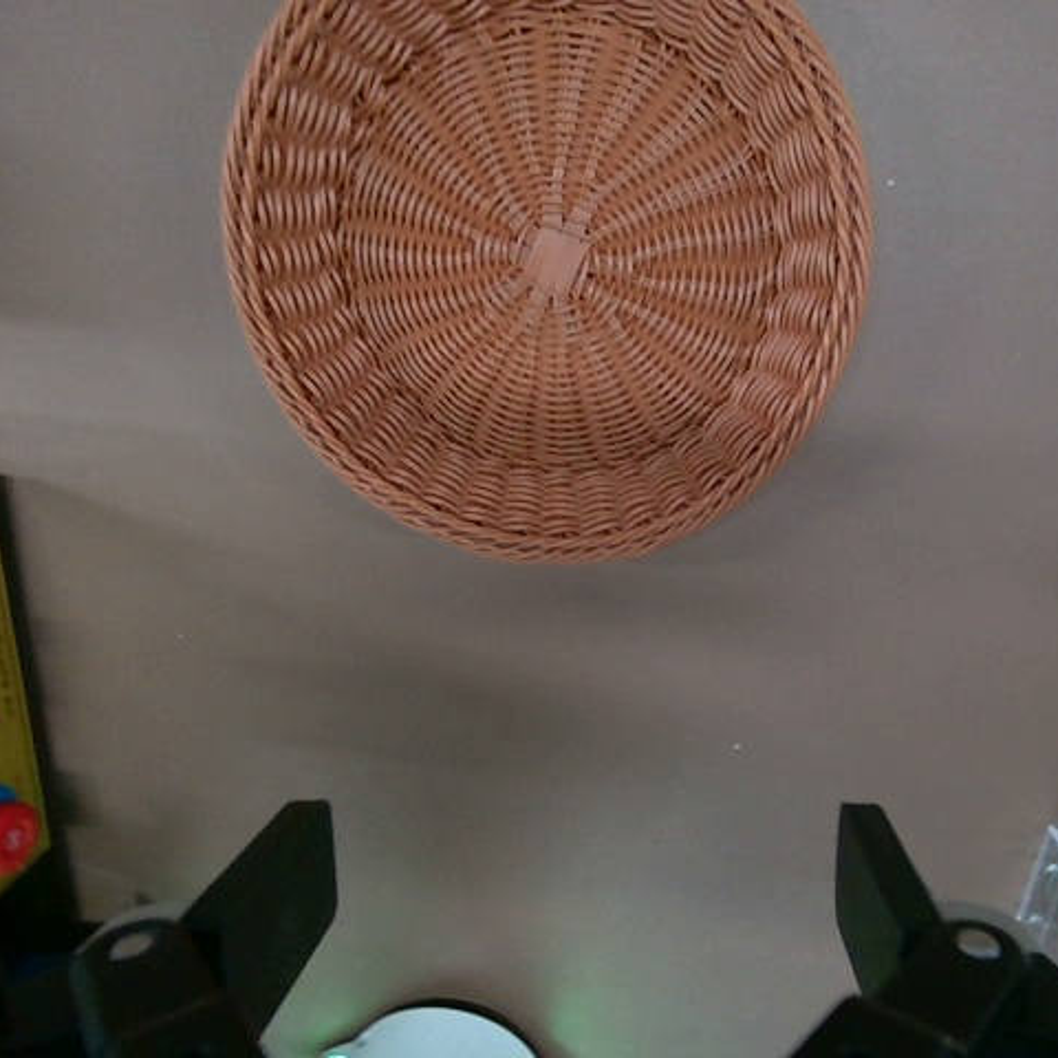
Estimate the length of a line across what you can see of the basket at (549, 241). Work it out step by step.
Real span ≈ 28.8 cm
Opposite edges: (232, 281), (867, 281)
Span in pixels = 867 - 232 = 635 px
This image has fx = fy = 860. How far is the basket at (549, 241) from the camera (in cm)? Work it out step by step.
Distance = focal length × real span / span in pixels = 860 × 28.8 / 635 = 39.0 cm
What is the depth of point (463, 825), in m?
0.557
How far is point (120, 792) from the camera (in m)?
0.562
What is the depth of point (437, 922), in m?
0.585
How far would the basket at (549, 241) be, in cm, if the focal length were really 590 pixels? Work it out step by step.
Distance = focal length × real span / span in pixels = 590 × 28.8 / 635 = 26.8 cm
